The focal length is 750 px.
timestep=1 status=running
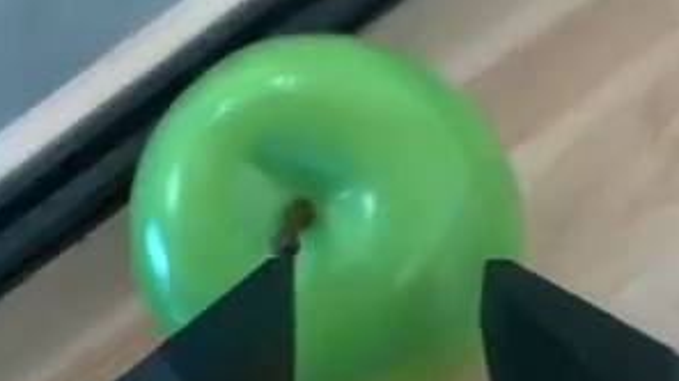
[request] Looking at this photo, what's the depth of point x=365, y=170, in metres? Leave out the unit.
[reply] 0.137
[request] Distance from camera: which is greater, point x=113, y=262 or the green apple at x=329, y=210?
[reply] point x=113, y=262
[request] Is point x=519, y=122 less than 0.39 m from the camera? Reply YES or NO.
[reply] YES
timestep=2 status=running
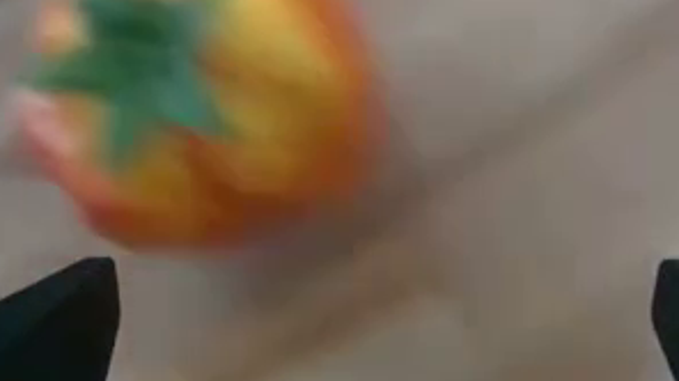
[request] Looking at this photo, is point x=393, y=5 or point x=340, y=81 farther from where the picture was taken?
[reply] point x=393, y=5
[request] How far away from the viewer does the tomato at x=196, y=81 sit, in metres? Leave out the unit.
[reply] 0.140
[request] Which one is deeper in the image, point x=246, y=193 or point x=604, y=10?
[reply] point x=604, y=10
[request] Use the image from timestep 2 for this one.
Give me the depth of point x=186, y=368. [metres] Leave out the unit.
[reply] 0.189
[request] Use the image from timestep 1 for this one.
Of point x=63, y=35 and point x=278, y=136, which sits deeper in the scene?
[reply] point x=63, y=35
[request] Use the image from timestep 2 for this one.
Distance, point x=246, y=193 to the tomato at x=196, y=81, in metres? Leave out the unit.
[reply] 0.024
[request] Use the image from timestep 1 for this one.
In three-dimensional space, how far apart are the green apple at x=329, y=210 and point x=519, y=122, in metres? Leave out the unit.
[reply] 0.079
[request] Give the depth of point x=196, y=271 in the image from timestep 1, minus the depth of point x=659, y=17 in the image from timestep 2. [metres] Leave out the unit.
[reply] -0.056
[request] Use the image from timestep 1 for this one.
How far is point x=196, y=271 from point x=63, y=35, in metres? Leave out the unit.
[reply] 1.141
